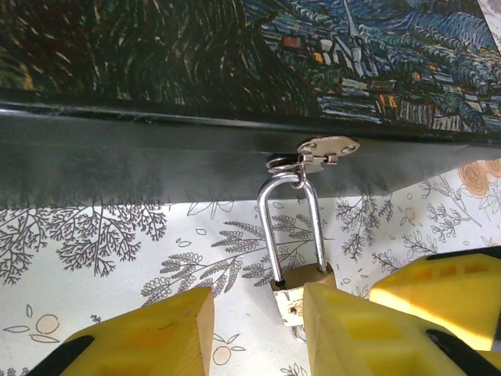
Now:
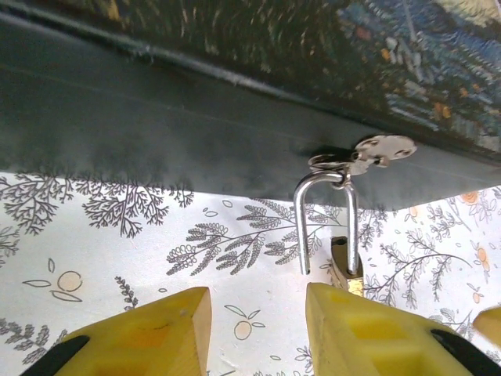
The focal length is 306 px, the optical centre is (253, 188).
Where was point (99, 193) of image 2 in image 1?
[72, 238]
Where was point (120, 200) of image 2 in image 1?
[92, 241]
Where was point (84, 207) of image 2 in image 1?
[58, 252]
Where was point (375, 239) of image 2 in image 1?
[365, 248]
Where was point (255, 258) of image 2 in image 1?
[232, 282]
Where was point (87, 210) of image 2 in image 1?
[61, 255]
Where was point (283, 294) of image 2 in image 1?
[264, 316]
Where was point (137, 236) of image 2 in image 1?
[110, 274]
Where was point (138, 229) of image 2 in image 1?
[112, 268]
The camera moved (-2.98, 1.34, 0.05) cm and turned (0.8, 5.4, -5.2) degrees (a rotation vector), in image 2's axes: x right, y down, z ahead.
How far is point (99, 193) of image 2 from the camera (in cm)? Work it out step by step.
In image 1: (72, 238)
Lens distortion: small
Corrected for the turn = (72, 238) rotated by (-0.8, -5.4, 5.2) degrees = (26, 227)
Parallax in x = 26 − 99 = -73 px
Pixels from centre = 26 − 253 = -227 px
Depth = (focal length × move right − pixels from centre × move ahead) ÷ parallax = (306 × (-2.98) − (-227) × 0.05) ÷ (-73) = (-911.88 − (-11.35)) ÷ (-73) = -900.53 ÷ (-73) = 12.3 cm
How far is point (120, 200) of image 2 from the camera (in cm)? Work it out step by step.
In image 1: (92, 241)
Lens distortion: small
Corrected for the turn = (92, 241) rotated by (-0.8, -5.4, 5.2) degrees = (48, 232)
Parallax in x = 48 − 120 = -72 px
Pixels from centre = 48 − 253 = -205 px
Depth = (focal length × move right − pixels from centre × move ahead) ÷ parallax = (306 × (-2.98) − (-205) × 0.05) ÷ (-72) = (-911.88 − (-10.25)) ÷ (-72) = -901.63 ÷ (-72) = 12.5 cm
